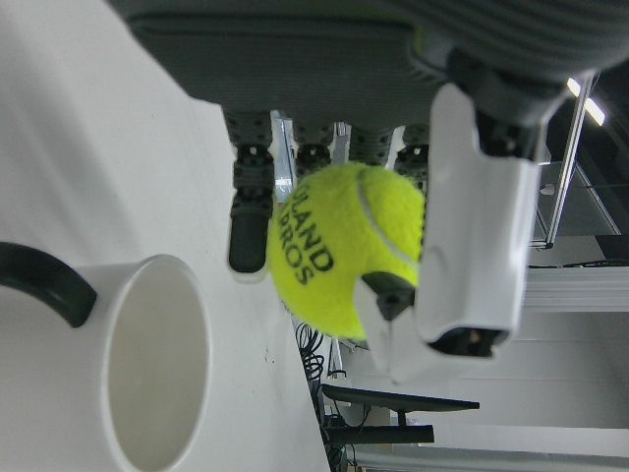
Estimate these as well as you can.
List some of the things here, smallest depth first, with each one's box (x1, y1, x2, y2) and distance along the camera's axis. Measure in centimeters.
- white mug: [0, 243, 211, 472], 15.9 cm
- black monitor: [321, 384, 480, 413], 98.6 cm
- black cable: [296, 324, 324, 382], 99.0 cm

